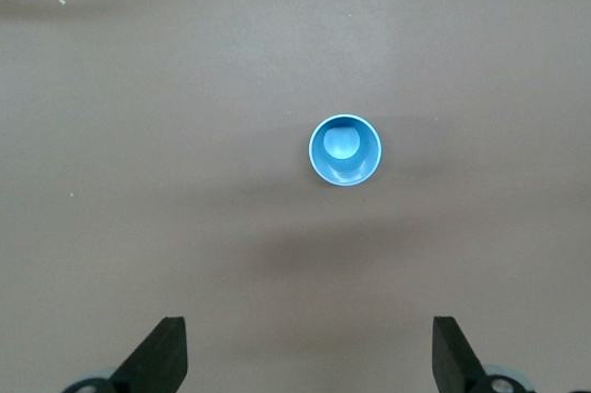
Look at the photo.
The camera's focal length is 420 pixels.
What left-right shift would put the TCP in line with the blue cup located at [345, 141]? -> 0.020 metres right
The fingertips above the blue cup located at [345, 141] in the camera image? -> no
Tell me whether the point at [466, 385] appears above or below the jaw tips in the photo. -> below
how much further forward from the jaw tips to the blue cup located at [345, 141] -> about 0.397 metres
